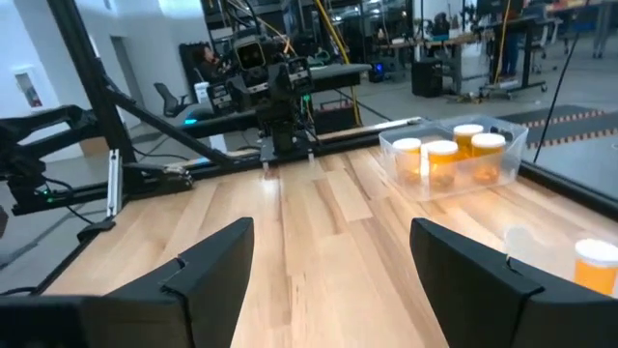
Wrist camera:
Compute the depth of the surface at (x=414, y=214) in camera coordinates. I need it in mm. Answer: 454 millimetres
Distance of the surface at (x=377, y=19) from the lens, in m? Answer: 5.50 metres
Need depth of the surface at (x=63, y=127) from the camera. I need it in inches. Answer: 33 inches
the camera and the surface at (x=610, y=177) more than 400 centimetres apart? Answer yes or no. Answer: no
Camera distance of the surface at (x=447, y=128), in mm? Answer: 608 millimetres
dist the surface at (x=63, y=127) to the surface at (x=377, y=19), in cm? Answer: 567 centimetres
